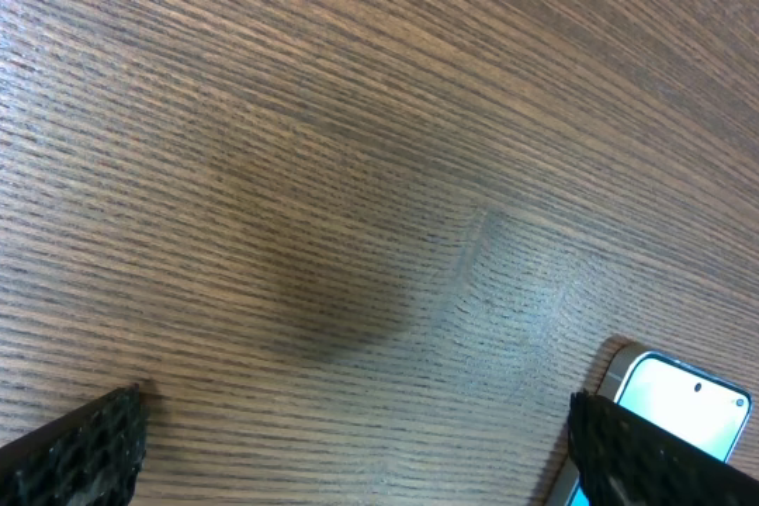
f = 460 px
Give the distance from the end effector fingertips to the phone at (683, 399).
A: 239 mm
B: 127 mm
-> B
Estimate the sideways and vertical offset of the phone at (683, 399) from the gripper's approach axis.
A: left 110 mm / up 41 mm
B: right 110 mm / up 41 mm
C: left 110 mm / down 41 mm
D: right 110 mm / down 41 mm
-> D
